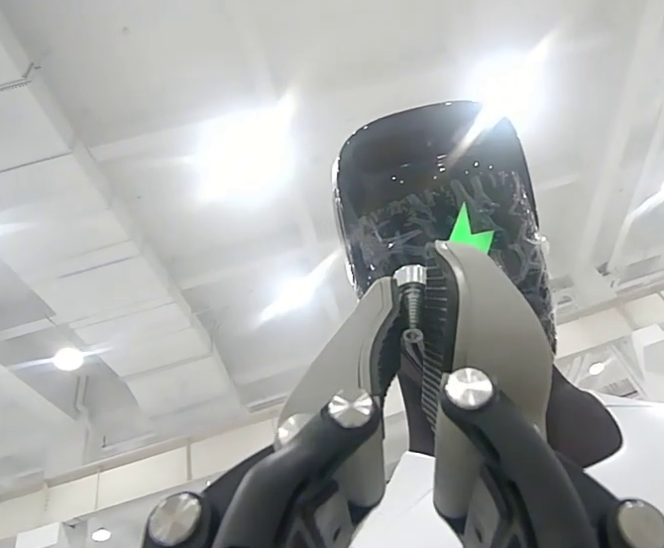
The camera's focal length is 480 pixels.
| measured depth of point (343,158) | 34.6 cm |
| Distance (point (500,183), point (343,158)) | 11.6 cm |
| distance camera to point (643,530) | 6.2 cm |
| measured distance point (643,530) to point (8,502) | 560.1 cm |
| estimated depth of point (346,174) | 34.4 cm |
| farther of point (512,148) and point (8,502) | point (8,502) |
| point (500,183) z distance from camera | 33.3 cm |
